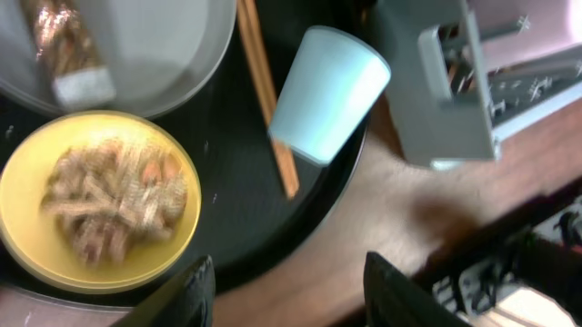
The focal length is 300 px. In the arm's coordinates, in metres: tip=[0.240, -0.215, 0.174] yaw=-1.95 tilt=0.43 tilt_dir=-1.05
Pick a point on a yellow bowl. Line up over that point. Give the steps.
Yellow bowl: pixel (33, 237)
Where the gripper would land: (235, 177)
Error right in the image ≈ -0.138 m
Error up in the image ≈ -0.028 m
Image right, in the arm's axes = (cos(yaw), sin(yaw)) = (cos(-1.95), sin(-1.95)) = (-0.370, -0.929)
Image up, in the arm's axes = (-sin(yaw), cos(yaw)) = (0.929, -0.370)
Move = error right × image right + error up × image up = -0.138 × (-0.370, -0.929) + (-0.028) × (0.929, -0.370) = (0.025, 0.139) m
Target = tip + move = (0.240, -0.215) + (0.025, 0.139) = (0.265, -0.076) m
Distance to move = √(0.025² + 0.139²) = 0.141 m
Lined up already (within 0.02 m)? 0.141 ≥ 0.02, so no
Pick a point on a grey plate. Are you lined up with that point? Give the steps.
Grey plate: pixel (162, 39)
Where the gripper would land: (235, 177)
Error right in the image ≈ -0.057 m
Error up in the image ≈ 0.116 m
Image right, in the arm's axes = (cos(yaw), sin(yaw)) = (cos(-1.95), sin(-1.95)) = (-0.370, -0.929)
Image up, in the arm's axes = (-sin(yaw), cos(yaw)) = (0.929, -0.370)
Move = error right × image right + error up × image up = -0.057 × (-0.370, -0.929) + 0.116 × (0.929, -0.370) = (0.129, 0.010) m
Target = tip + move = (0.240, -0.215) + (0.129, 0.010) = (0.369, -0.205) m
Distance to move = √(0.129² + 0.010²) = 0.129 m
Lined up (within 0.02 m)? 0.129 ≥ 0.02, so no
